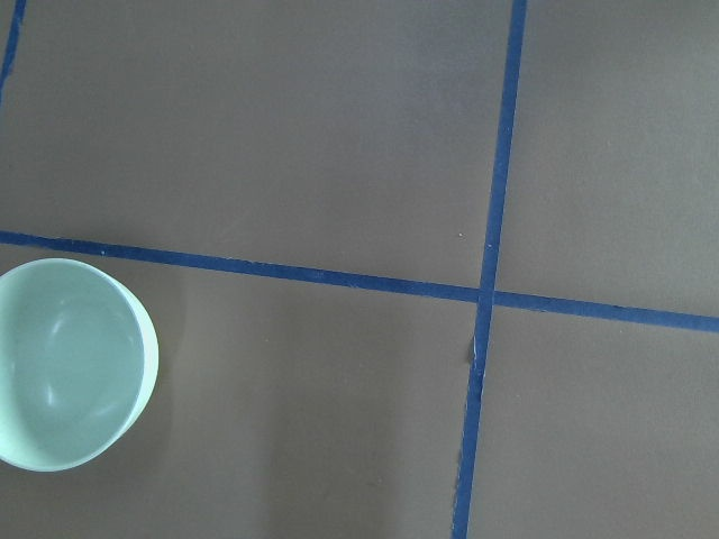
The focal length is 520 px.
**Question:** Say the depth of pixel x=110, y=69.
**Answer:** approximately 413mm

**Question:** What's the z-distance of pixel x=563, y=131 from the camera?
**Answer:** approximately 368mm

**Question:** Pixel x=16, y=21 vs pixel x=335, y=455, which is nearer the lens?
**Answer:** pixel x=335, y=455

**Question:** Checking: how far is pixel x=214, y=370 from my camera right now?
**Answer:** approximately 381mm

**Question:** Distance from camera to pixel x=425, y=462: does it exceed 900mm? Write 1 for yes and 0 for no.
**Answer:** 0

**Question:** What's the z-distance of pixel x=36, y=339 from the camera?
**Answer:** approximately 385mm

